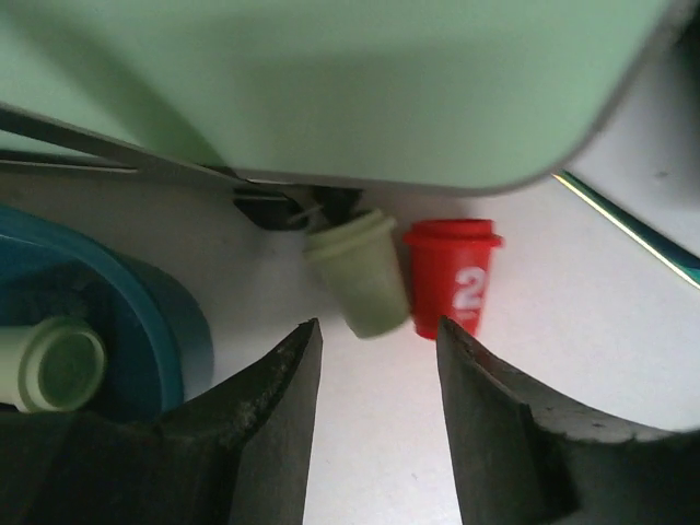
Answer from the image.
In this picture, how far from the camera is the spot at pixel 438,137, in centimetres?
Roughly 10.5 cm.
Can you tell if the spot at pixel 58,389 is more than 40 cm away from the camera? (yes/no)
No.
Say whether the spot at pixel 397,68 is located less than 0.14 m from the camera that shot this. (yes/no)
Yes.
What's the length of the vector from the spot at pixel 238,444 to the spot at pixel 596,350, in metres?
Just about 0.158 m.
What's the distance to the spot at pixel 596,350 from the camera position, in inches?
Estimated at 6.7 in.
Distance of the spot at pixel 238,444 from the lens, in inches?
Roughly 2.4 in.
